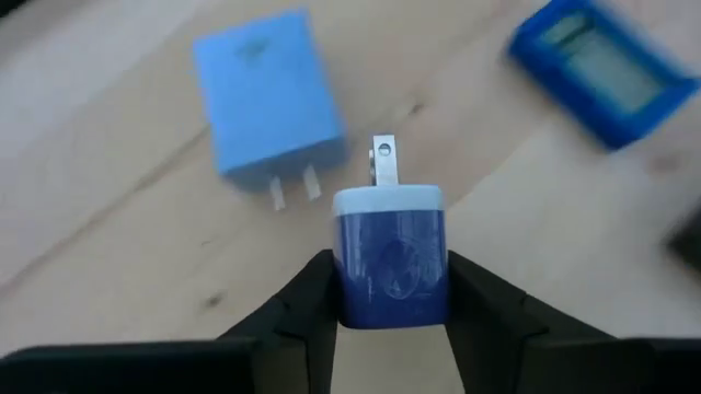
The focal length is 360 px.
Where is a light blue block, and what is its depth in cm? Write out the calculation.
Pixel: (278, 132)
Endpoints: (241, 26), (289, 177)
Size in pixels = √((289 − 241)² + (177 − 26)²) = 158 px
Actual size ≈ 5.9 cm
Depth = focal length × actual size / size in pixels = 360 × 5.9 / 158 = 13.4 cm
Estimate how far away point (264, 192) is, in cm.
14.5
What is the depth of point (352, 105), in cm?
15.2
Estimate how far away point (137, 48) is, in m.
0.16
